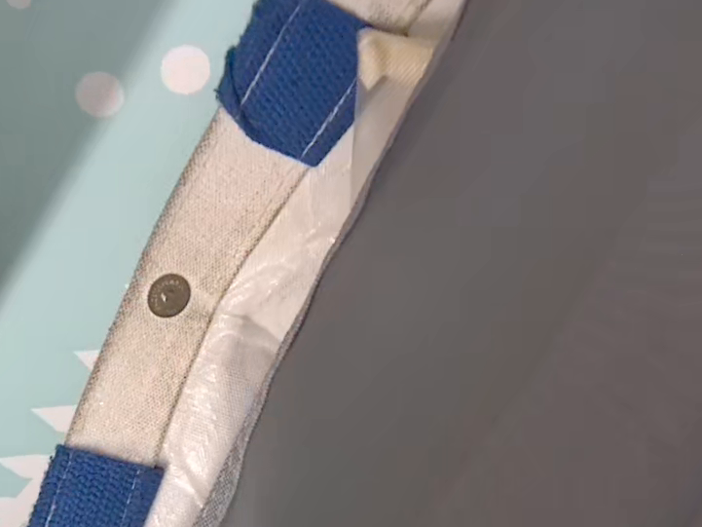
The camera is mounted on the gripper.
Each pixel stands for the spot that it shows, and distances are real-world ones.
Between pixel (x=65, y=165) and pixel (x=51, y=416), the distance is 19.2 cm.
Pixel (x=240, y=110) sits 17.1 cm from the camera.
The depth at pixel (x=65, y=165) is 29.3 cm.
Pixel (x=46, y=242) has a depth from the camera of 31.6 cm.
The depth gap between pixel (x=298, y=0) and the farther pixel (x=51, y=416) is 24.7 cm.
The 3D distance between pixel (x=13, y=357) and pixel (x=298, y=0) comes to 29.5 cm.
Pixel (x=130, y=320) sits 19.1 cm from the camera.
